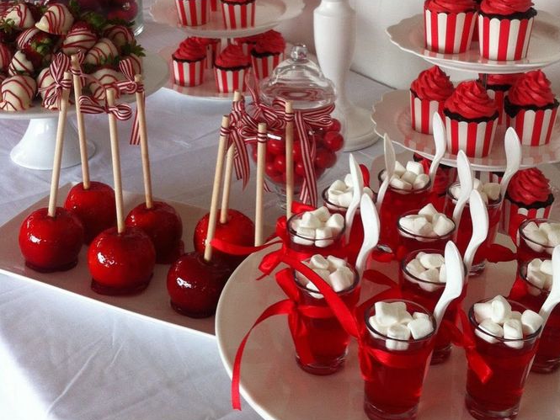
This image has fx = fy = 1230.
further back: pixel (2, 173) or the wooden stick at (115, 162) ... pixel (2, 173)
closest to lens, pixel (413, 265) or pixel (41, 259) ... pixel (413, 265)
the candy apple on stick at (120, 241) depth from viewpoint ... 1.17 meters
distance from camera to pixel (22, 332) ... 1.15 meters
